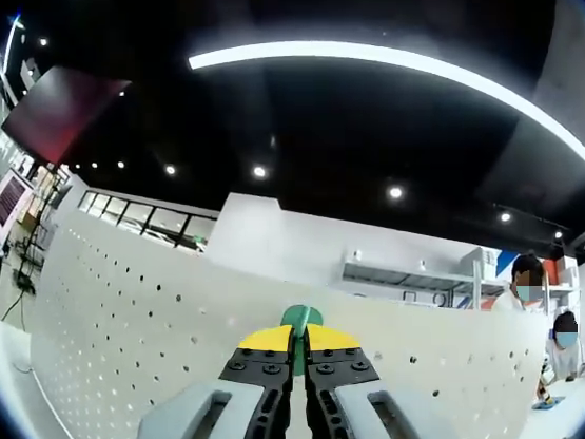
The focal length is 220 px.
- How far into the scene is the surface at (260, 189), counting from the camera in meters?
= 3.0
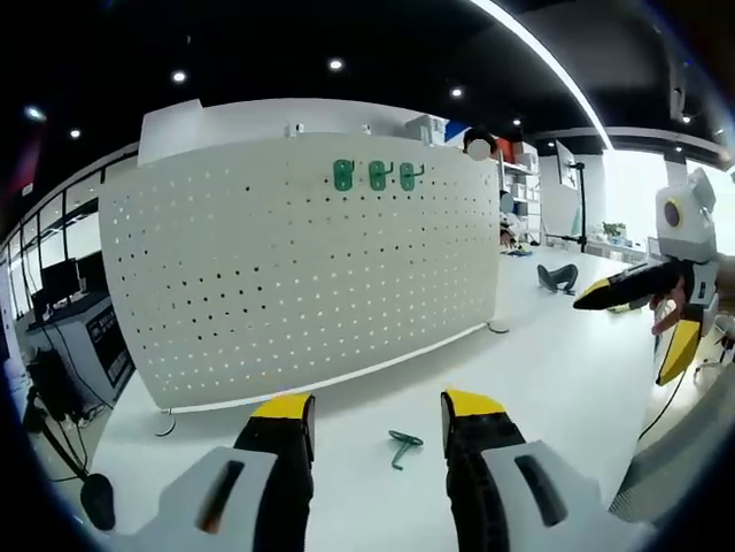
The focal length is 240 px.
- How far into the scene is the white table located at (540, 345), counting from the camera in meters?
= 0.4
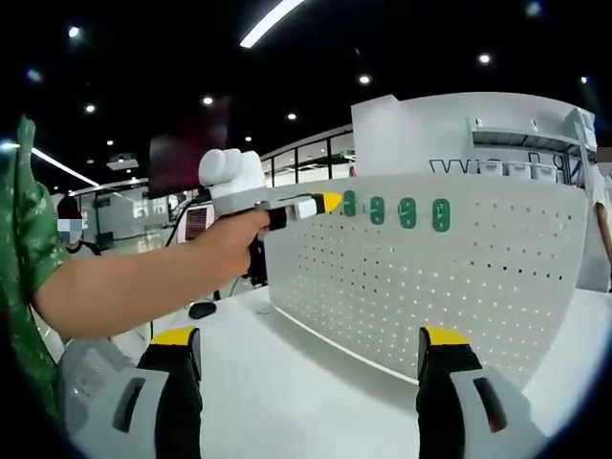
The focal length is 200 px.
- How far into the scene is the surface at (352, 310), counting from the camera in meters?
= 0.4
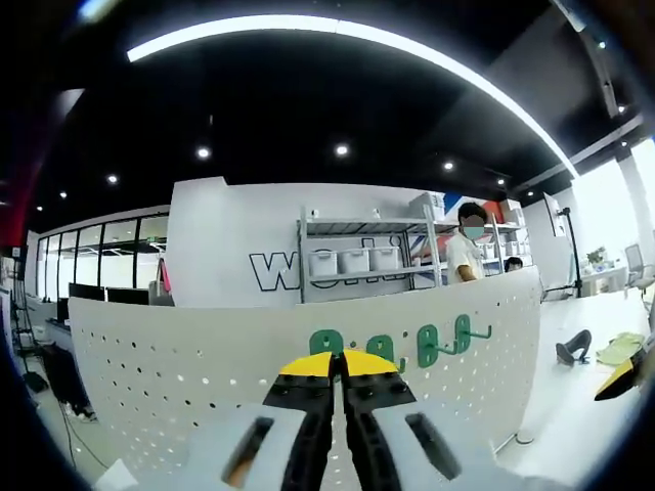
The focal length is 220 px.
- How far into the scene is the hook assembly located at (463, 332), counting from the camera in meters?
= 0.2
